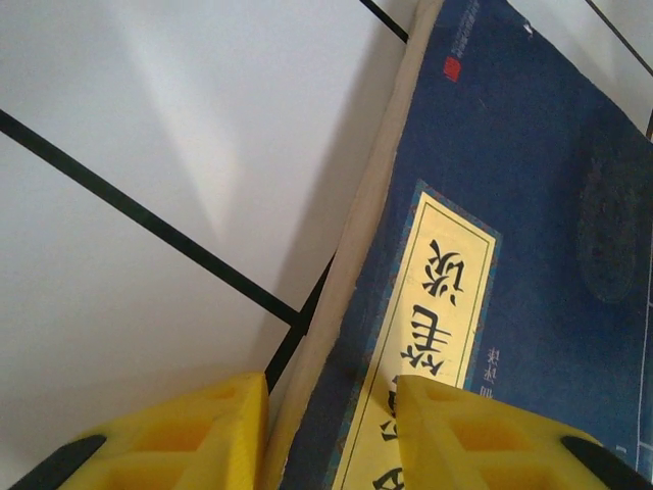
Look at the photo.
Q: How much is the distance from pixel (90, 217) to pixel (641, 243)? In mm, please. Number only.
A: 181
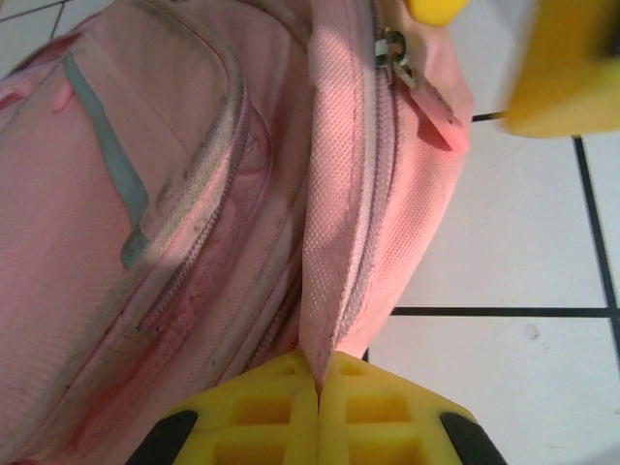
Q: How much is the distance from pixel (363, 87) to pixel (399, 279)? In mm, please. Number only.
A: 52
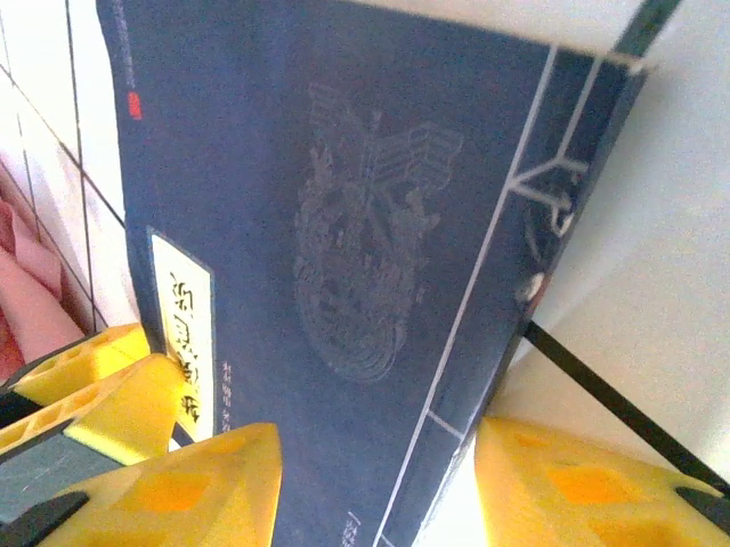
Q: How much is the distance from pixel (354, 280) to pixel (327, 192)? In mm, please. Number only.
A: 18
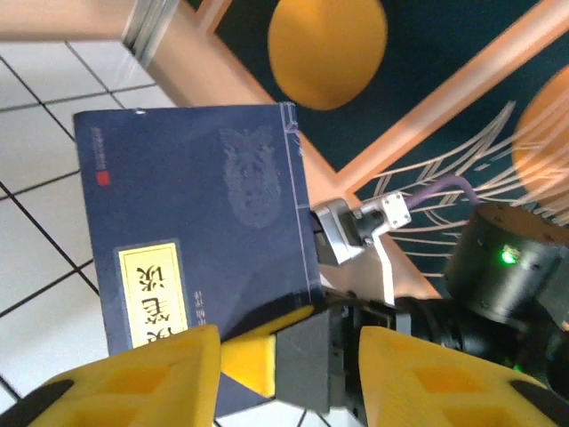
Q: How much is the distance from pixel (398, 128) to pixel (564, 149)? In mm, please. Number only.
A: 201
